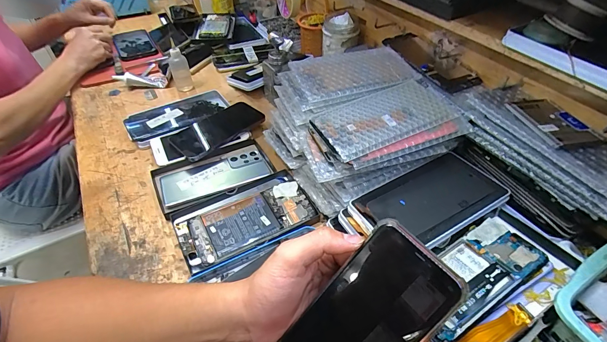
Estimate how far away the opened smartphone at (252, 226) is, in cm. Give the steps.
Edge pixels: (180, 247), (303, 190)
Physical size across the line of sight ≈ 18.0 cm
Size in the image = sqrt((303 - 180)^2 + (247 - 190)^2) = 136 px
Focal length ≈ 320 px
Distance from the camera = focal length * physical size / size in the image = 320 * 18.0 / 136 = 42.4 cm
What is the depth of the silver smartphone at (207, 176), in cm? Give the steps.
Edge pixels: (159, 193), (267, 158)
Physical size across the line of sight ≈ 17.7 cm
Size in the image = sqrt((267 - 159)^2 + (193 - 158)^2) = 114 px
Distance from the camera = focal length * physical size / size in the image = 320 * 17.7 / 114 = 49.7 cm
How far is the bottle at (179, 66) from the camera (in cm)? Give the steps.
Edge pixels: (173, 46), (187, 91)
Physical size across the line of sight ≈ 10.1 cm
Size in the image = sqrt((187 - 173)^2 + (91 - 46)^2) = 47 px
Distance from the camera = focal length * physical size / size in the image = 320 * 10.1 / 47 = 68.8 cm
